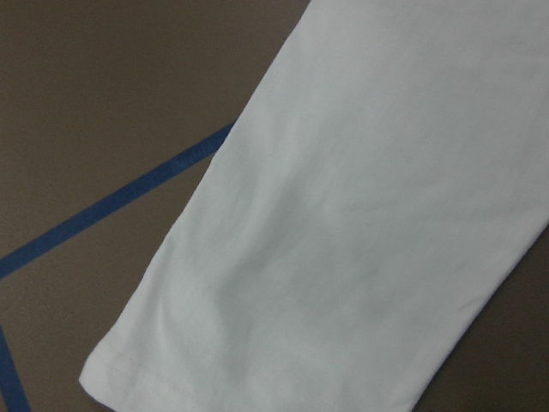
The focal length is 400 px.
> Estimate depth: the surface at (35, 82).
approximately 9 in
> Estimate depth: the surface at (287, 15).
approximately 8 in
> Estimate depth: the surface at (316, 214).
approximately 7 in
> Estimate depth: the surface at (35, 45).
approximately 9 in
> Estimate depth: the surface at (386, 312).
approximately 7 in
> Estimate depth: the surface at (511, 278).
approximately 7 in
